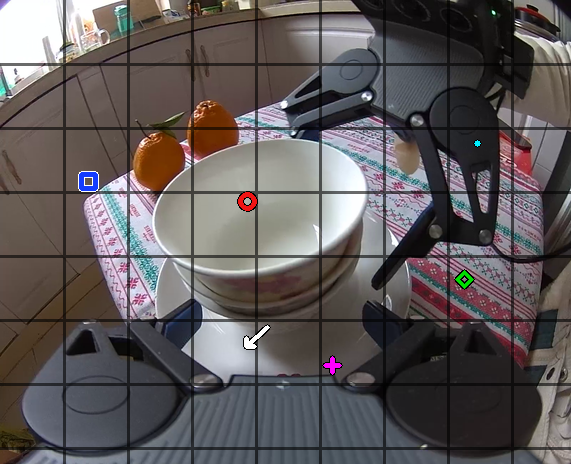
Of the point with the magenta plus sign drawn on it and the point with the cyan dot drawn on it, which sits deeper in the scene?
point with the magenta plus sign drawn on it
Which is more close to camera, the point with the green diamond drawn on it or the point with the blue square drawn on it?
point with the green diamond drawn on it
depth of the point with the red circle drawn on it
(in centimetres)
16.5
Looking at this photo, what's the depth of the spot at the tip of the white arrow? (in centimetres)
17.5
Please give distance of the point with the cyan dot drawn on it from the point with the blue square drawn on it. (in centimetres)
105.9
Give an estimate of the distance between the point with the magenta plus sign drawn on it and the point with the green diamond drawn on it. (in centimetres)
15.5
